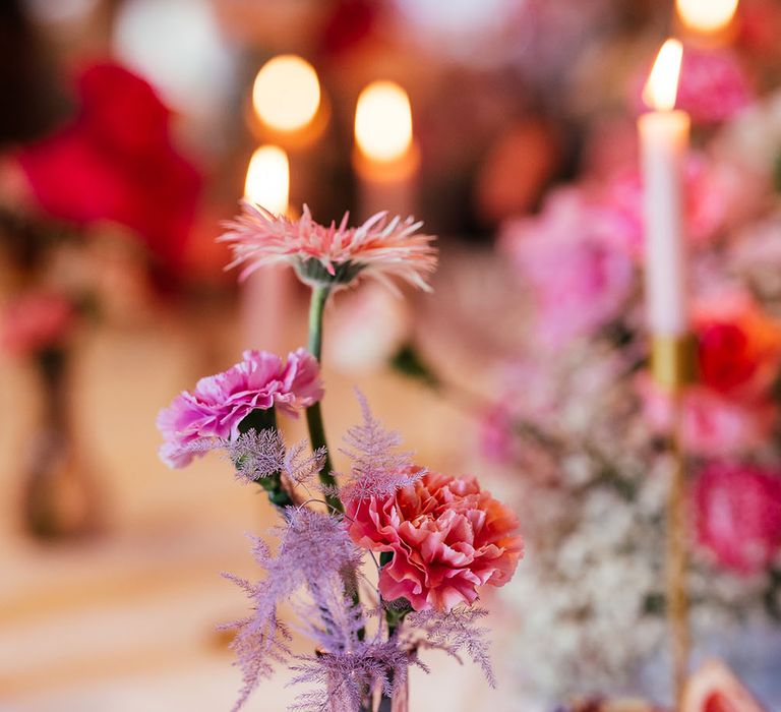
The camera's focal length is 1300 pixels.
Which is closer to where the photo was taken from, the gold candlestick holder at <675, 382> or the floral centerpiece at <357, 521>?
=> the floral centerpiece
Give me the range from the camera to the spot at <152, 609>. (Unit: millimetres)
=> approx. 1026mm
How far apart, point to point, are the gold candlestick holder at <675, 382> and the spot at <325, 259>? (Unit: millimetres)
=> approx. 284mm
